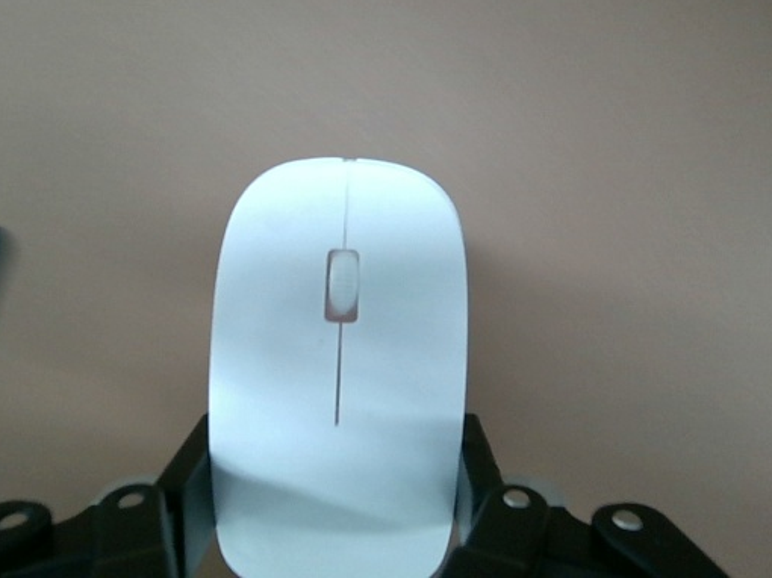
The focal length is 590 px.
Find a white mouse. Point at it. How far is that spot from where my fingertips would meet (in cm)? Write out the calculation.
Where the fingertips would meet: pixel (338, 443), depth ≈ 16.4 cm
White mouse: pixel (338, 351), depth ≈ 12.8 cm
Forward = object depth − fingertip depth = 12.8 − 16.4 = -3.6 cm
Right of the fingertips ≈ 0.2 cm
Down from the fingertips ≈ -3.4 cm
Total distance = √(forward² + right² + down²) = √((-3.6)² + 0.2² + (-3.4)²) = 5.0 cm
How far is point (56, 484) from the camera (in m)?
0.275
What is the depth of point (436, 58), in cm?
25.9
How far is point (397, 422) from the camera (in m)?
0.130
